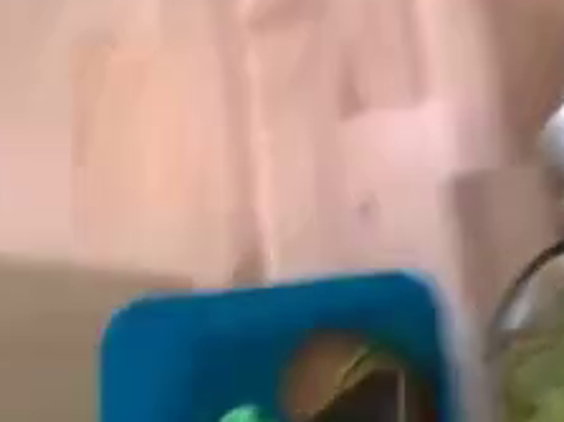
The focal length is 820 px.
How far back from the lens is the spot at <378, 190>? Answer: I'd say 15.2in.
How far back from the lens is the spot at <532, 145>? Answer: I'd say 14.8in.
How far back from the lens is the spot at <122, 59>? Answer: I'd say 17.6in.
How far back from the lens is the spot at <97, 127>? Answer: I'd say 17.1in.
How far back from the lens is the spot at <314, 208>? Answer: I'd say 15.4in.
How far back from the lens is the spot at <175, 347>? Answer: I'd say 13.2in.
